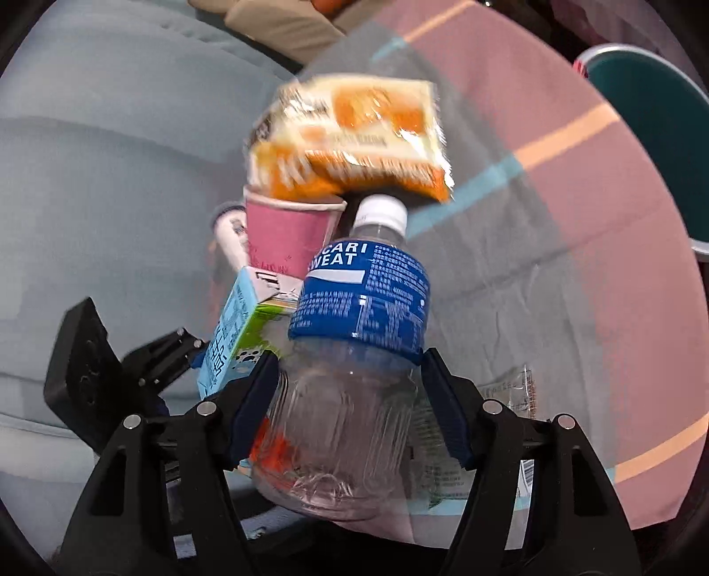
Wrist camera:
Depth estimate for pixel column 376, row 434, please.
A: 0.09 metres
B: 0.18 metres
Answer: A: 0.09 metres
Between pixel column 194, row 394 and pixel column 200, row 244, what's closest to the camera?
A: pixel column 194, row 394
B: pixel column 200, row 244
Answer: A: pixel column 194, row 394
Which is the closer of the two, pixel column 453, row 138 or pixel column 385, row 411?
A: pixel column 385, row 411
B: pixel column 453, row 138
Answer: A: pixel column 385, row 411
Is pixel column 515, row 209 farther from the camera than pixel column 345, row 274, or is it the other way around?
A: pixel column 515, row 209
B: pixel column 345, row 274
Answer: A: pixel column 515, row 209
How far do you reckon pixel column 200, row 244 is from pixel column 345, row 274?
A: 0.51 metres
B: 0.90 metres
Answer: A: 0.51 metres
